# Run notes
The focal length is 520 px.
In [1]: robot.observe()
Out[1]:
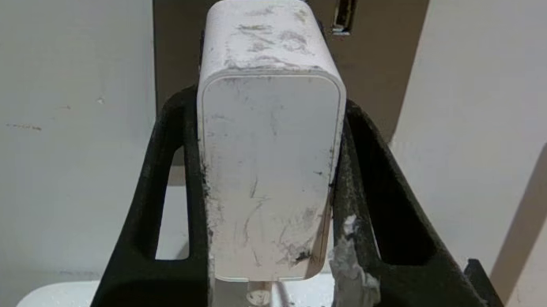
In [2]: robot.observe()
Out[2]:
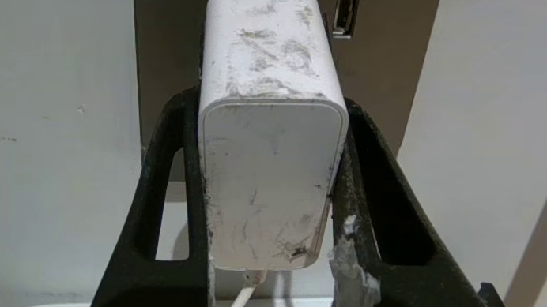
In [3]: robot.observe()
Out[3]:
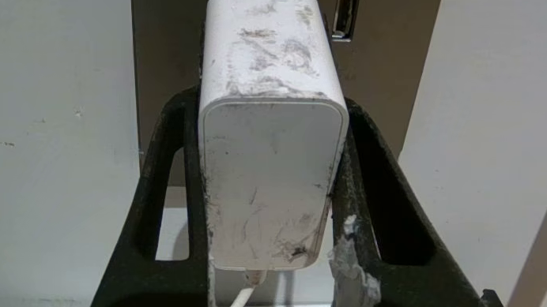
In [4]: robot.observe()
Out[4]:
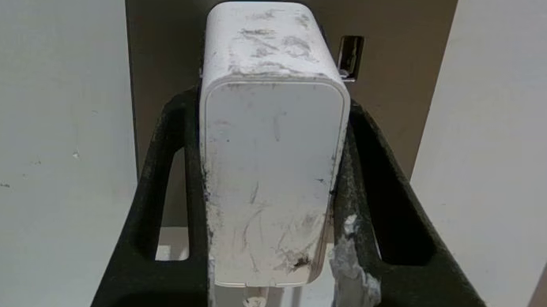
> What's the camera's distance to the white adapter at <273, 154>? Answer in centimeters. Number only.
10.8
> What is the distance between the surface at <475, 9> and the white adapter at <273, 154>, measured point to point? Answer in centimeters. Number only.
8.1
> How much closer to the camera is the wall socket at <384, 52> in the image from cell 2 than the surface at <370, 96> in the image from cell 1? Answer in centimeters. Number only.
2.6
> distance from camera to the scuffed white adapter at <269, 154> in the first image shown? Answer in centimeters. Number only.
10.9
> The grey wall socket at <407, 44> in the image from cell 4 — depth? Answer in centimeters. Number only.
14.6
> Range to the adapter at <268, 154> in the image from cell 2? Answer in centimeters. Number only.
10.7
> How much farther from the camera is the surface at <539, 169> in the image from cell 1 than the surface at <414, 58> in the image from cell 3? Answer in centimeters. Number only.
5.9
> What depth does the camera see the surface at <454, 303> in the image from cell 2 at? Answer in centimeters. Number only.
7.8
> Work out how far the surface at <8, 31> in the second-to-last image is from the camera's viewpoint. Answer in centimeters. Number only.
14.5
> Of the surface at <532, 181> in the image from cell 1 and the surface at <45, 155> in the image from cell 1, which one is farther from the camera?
surface at <532, 181> in the image from cell 1
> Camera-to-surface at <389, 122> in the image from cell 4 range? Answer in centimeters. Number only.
15.9
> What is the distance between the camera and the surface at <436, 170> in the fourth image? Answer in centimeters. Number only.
17.7
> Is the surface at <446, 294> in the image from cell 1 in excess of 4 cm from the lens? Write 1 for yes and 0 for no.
1
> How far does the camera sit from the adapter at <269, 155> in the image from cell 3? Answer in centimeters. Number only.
10.8
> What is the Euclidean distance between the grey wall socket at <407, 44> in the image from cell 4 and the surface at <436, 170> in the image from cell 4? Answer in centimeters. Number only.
5.0
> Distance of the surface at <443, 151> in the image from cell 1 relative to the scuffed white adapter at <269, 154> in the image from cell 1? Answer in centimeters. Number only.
11.9
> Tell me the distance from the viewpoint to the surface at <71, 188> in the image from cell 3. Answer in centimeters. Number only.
17.6
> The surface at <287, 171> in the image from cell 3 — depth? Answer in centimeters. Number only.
11.1
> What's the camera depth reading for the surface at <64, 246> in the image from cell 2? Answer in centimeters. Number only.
19.3
